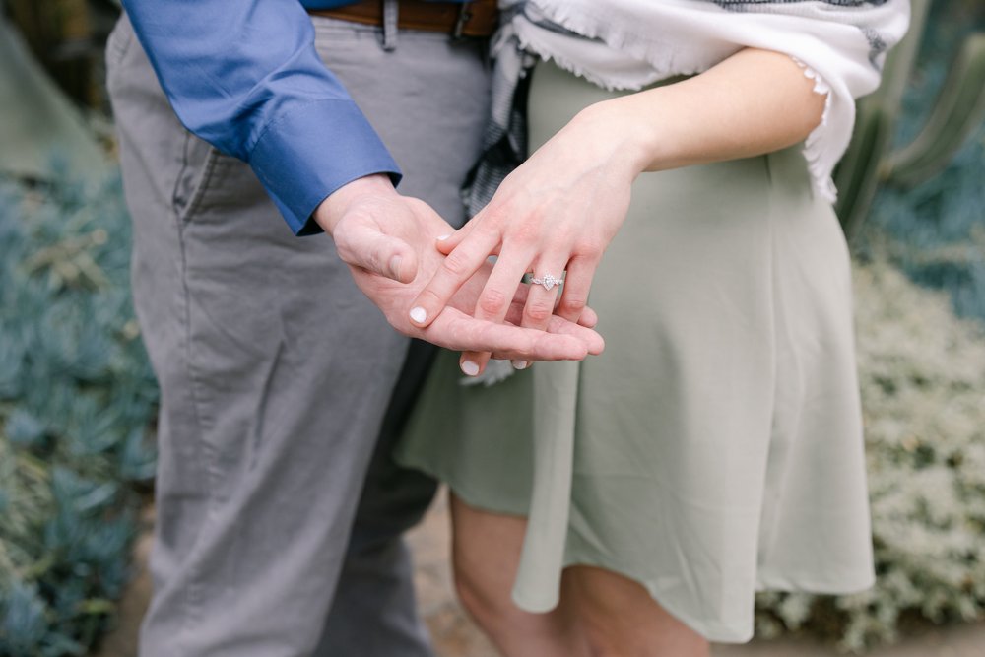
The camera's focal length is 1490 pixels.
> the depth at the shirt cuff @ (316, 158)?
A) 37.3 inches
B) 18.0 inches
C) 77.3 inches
A) 37.3 inches
